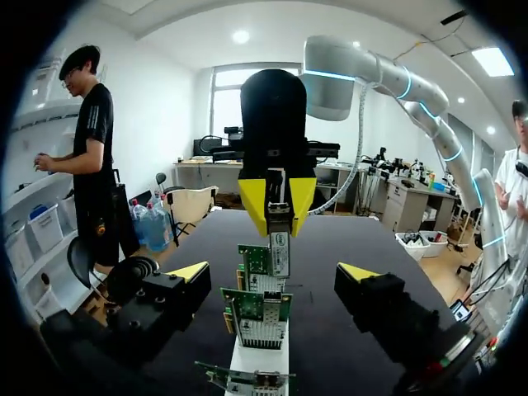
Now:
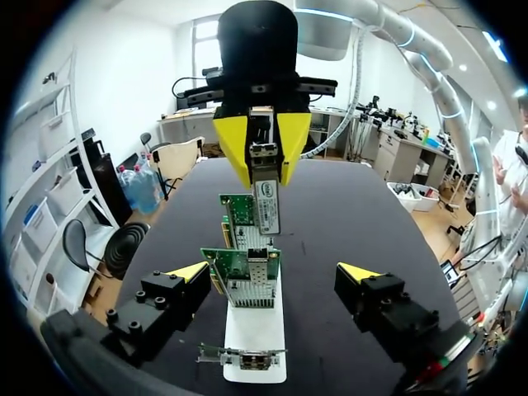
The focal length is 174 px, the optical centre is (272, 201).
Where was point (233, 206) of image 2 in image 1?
[250, 256]
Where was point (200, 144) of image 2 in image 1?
[213, 193]
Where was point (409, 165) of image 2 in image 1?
[417, 213]
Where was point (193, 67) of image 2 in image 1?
[211, 114]
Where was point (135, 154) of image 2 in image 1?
[149, 192]
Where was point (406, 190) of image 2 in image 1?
[414, 238]
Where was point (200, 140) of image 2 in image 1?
[213, 189]
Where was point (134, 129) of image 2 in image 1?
[150, 165]
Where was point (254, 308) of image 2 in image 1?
[262, 348]
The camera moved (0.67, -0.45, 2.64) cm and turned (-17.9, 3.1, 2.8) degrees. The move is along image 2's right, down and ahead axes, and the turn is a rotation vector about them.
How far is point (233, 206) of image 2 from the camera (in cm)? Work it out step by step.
Match in image 1: (250, 256)
Lens distortion: small
Corrected for the turn = (250, 256) rotated by (17.9, -3.1, -2.8) degrees = (243, 201)
Parallax in x = 243 - 233 = 10 px
Pixels from centre = 243 - 272 = -29 px
Depth = (focal length * move right - pixels from centre * move ahead) / parallax = (174 * 0.67 - (-29) * 2.64) / 10 = (116.58 - (-76.56)) / 10 = 193.14 / 10 = 19.3 cm
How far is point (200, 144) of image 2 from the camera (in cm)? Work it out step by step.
Match in image 1: (213, 193)
Lens distortion: too large to triangulate
Depth by eye: about 128.8 cm
